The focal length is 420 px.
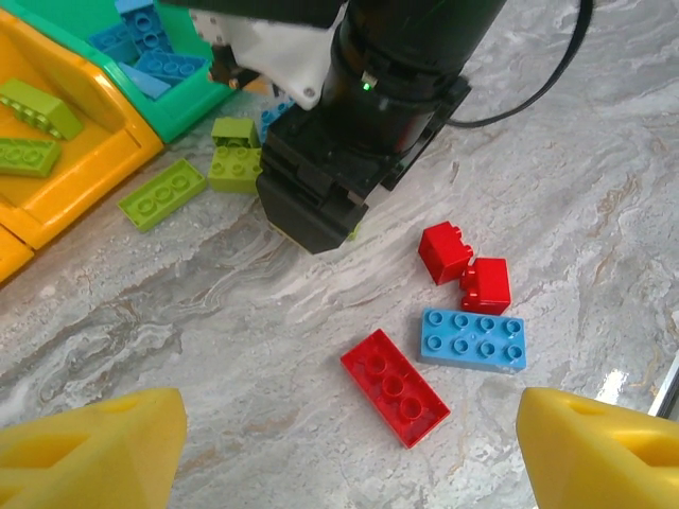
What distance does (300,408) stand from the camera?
0.852 feet

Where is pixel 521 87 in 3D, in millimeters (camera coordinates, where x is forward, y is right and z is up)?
(387, 166, 157)

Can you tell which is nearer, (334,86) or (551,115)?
(334,86)

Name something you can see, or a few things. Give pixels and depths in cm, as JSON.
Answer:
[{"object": "flat red brick", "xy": [395, 387], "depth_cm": 24.8}, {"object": "blue brick", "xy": [472, 339], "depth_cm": 25.8}]

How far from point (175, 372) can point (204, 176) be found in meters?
0.16

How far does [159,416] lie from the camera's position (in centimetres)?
8.3

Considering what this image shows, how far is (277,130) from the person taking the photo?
20.4cm

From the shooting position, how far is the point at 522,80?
0.39 metres

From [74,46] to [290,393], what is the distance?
298 mm

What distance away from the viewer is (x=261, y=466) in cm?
24.5

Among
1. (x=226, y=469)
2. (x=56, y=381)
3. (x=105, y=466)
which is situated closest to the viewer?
(x=105, y=466)

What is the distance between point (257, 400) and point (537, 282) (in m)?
0.21

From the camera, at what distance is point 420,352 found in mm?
256

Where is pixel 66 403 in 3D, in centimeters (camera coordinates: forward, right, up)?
(26.5, -17.9, -9.5)

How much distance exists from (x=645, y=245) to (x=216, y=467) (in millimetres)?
334

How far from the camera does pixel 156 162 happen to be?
1.164ft

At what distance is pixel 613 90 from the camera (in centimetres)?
38.2

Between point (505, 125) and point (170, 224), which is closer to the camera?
point (170, 224)
